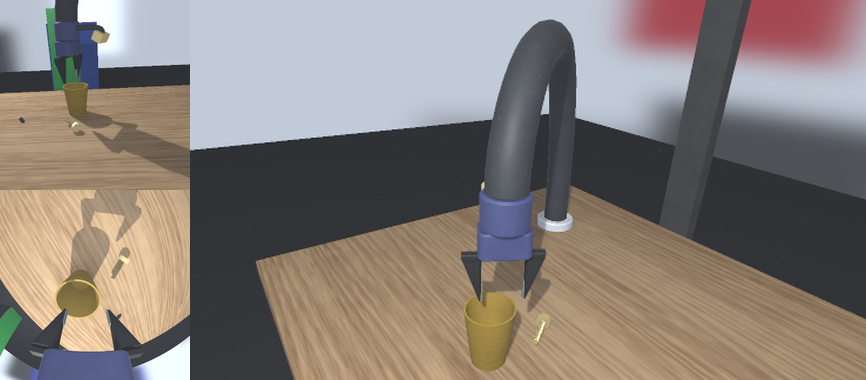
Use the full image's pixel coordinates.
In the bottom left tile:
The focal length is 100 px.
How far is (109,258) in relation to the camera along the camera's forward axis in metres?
0.21

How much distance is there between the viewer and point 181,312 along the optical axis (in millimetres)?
327

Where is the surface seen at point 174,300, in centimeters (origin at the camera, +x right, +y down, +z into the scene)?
(30.7, 5.4, 28.6)

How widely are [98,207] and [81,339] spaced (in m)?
0.42

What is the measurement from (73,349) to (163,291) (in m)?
0.42

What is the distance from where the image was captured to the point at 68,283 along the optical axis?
0.691 feet

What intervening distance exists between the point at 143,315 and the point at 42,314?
0.34 m

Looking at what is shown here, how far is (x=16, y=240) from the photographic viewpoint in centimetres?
17.3

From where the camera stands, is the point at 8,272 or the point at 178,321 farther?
the point at 178,321

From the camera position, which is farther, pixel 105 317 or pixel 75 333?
pixel 75 333

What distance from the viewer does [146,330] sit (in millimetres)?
340

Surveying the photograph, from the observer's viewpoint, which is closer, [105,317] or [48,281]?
[48,281]

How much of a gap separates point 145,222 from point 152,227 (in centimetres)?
2.4

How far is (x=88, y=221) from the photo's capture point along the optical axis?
0.18m

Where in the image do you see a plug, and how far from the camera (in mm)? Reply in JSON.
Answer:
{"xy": [119, 316], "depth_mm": 283}

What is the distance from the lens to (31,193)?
0.413 ft

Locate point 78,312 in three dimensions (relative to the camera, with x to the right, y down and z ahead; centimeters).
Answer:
(-3.0, 5.1, 17.5)

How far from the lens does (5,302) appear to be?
3.901 ft

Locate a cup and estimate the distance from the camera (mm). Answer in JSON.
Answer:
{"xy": [78, 295], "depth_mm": 217}

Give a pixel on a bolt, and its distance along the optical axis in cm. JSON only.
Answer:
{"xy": [117, 269], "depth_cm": 21.1}
